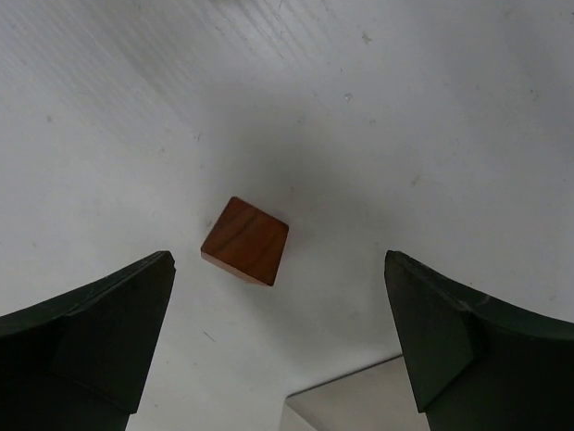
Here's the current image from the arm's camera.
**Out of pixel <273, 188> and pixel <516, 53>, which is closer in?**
pixel <516, 53>

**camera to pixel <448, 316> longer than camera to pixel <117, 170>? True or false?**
false

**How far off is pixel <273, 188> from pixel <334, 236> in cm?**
3.6cm

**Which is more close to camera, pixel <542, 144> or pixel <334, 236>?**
pixel <542, 144>

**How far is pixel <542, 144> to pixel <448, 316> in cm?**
8.7cm

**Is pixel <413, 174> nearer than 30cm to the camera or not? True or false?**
true

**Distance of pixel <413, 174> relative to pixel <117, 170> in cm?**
13.0cm

